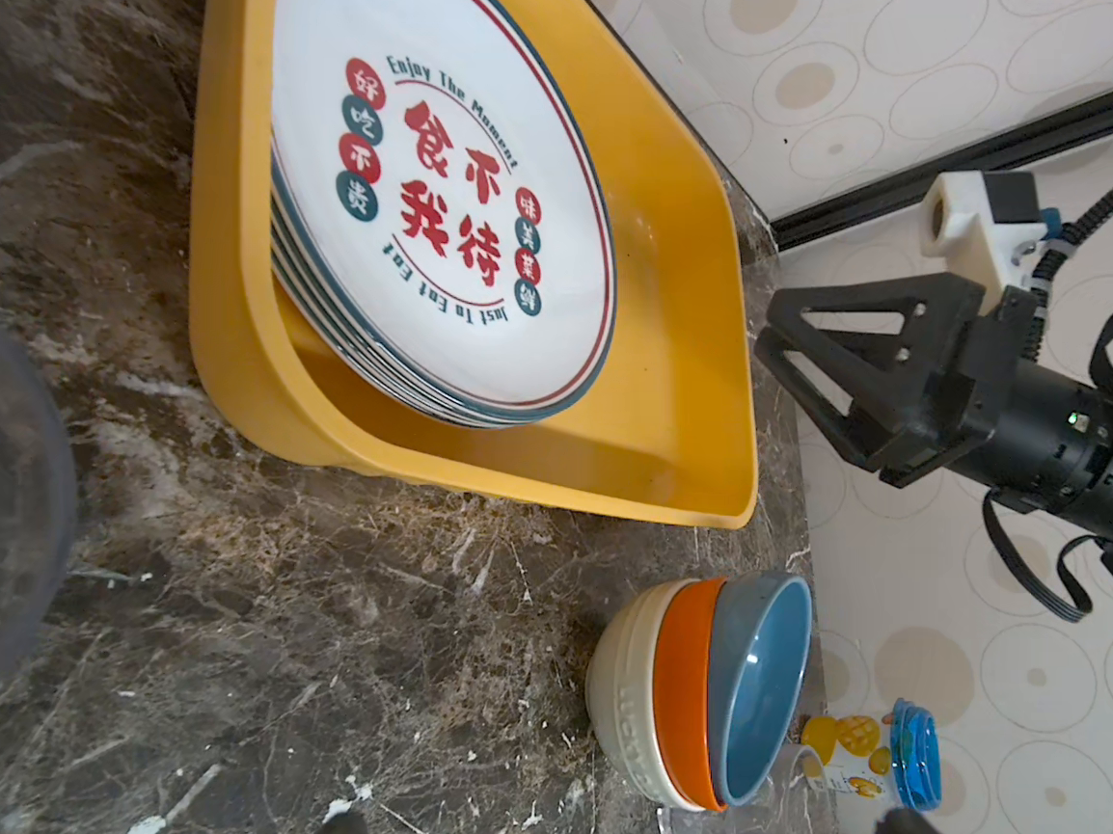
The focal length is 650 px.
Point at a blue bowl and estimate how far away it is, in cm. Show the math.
Location: (761, 615)
Opposite edges: (736, 805), (770, 572)
Size in the image = √((770 - 736)² + (805 - 572)²) = 235 px
Real size ≈ 11.6 cm
Distance from the camera = focal length · real size / size in the image = 650 · 11.6 / 235 = 32.1 cm
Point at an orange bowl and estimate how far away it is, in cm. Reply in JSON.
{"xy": [684, 639], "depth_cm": 32.2}
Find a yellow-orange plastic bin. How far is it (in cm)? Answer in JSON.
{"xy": [652, 455], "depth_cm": 47.1}
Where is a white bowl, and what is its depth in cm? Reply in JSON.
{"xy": [620, 684], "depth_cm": 33.1}
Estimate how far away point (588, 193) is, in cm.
36.4
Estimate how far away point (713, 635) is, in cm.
31.6
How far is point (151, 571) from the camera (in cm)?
20.4
